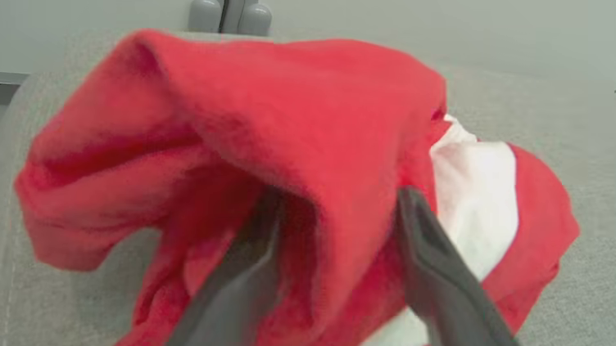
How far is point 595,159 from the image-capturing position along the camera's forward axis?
326mm

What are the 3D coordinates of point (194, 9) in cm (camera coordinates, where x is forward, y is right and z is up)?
(53.2, -15.0, 21.8)

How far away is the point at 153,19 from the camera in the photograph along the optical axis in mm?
535

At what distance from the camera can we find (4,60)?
53.0cm

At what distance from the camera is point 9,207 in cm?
19.3

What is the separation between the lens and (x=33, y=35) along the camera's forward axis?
0.513m

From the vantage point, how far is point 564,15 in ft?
2.265

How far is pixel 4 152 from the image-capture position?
0.713 ft

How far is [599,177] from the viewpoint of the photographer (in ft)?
1.004

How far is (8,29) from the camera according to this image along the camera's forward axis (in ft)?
1.639

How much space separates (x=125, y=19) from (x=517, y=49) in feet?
2.213

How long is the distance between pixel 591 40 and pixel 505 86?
575 millimetres

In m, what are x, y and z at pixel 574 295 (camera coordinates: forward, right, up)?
(0.216, 0.149, -0.069)

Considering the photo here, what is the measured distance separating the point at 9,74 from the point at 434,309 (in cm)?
66.4

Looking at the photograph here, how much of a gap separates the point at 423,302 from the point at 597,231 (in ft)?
0.815

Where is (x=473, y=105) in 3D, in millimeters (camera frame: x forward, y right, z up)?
(320, 136, 56)

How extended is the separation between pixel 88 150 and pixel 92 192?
0.036ft
